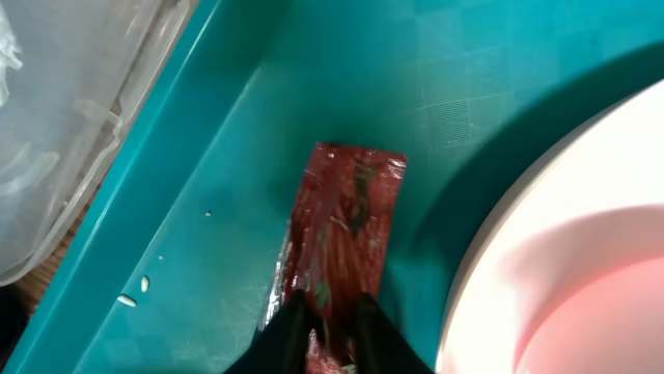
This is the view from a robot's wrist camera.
<question>Between the surface at (118, 159) and the surface at (263, 75), what's the distance (centimetres)? Round it.</question>
<answer>5</answer>
<question>depth from camera for the surface at (195, 168)
(Unit: centimetres) Round it.</question>
<answer>11</answer>
<question>Distance, the surface at (513, 261) to the surface at (195, 168) (centimetres)? Round it.</question>
<answer>10</answer>
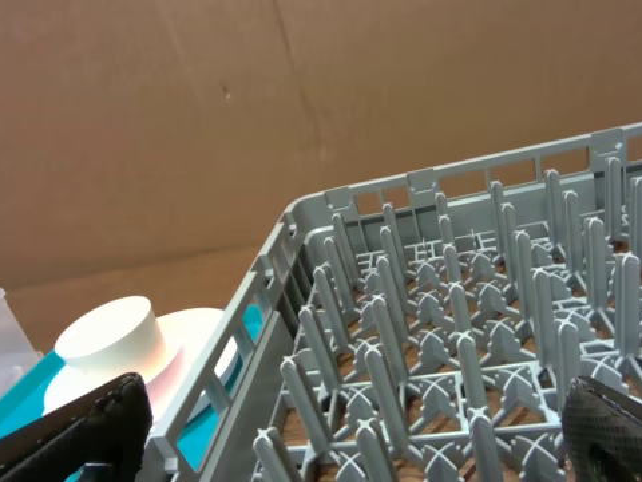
<question>Between the surface at (205, 220) and the surface at (439, 172), what's the distance (centimetres)? Round it.</question>
<answer>40</answer>
<question>depth from camera for the surface at (488, 396)
(Unit: centimetres) Round it.</question>
<answer>29</answer>
<question>Distance, the surface at (113, 362) to the surface at (20, 264) (centimetres)? Round it.</question>
<answer>64</answer>
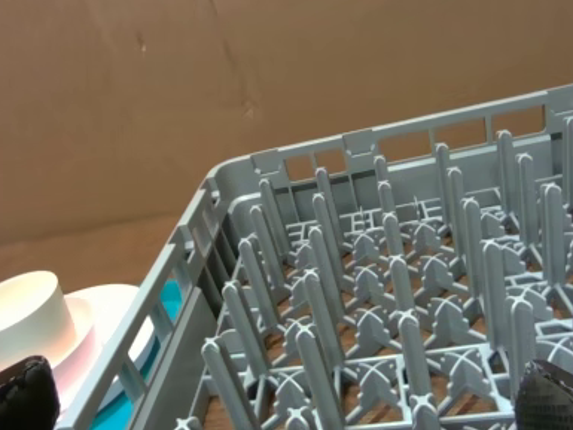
<question>Between the surface at (40, 2) and the surface at (395, 21), what's the distance (centimetres)? Round it.</question>
<answer>42</answer>
<question>depth from camera for the surface at (121, 198)
(Unit: centimetres) Round it.</question>
<answer>69</answer>
<question>Distance, the surface at (97, 215) to the surface at (353, 0) (centimetres)? Round it.</question>
<answer>46</answer>
